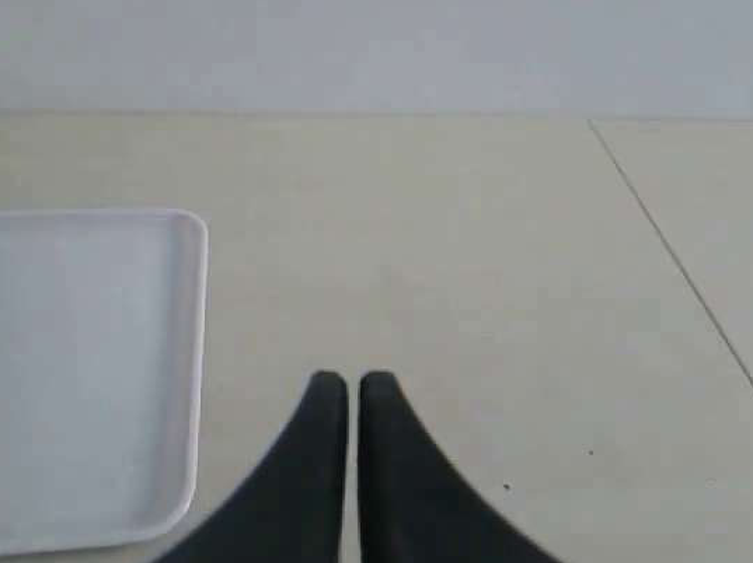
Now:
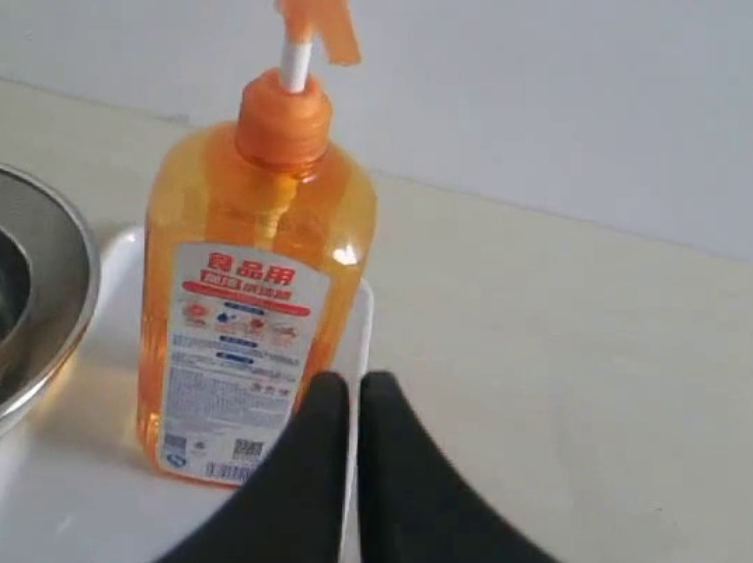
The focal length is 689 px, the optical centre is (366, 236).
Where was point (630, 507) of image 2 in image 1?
[464, 346]
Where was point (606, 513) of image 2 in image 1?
[444, 356]
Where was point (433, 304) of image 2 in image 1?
[271, 221]
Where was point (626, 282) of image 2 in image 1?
[448, 160]
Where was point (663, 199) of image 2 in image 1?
[465, 77]
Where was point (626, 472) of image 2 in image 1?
[458, 319]
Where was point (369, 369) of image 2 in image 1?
[215, 291]
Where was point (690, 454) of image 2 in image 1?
[514, 290]
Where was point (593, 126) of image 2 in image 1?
[381, 22]
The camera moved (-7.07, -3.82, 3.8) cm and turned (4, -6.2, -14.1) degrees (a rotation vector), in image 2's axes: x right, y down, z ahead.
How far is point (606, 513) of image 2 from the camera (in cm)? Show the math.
Same point in image 1: (444, 356)
Lens distortion: small
Without the rotation = (444, 356) rotated by (-4, 6.2, 14.1) degrees = (483, 433)
Disparity in x = 483 - 606 = -123 px
Pixels from centre = 483 - 366 = 117 px
Depth = (focal length * move right - pixels from centre * move ahead) / disparity = (689 * (-7.07) - 117 * 3.8) / (-123) = (-4871.23 - 444.6) / (-123) = -5315.83 / (-123) = 43.2 cm
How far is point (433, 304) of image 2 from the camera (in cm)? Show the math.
Same point in image 1: (271, 221)
Lens distortion: small
Without the rotation = (271, 221) rotated by (-4, 6.2, 14.1) degrees = (346, 255)
Disparity in x = 346 - 433 = -87 px
Pixels from centre = 346 - 366 = -20 px
Depth = (focal length * move right - pixels from centre * move ahead) / disparity = (689 * (-7.07) - (-20) * 3.8) / (-87) = (-4871.23 - (-76)) / (-87) = -4795.23 / (-87) = 55.1 cm
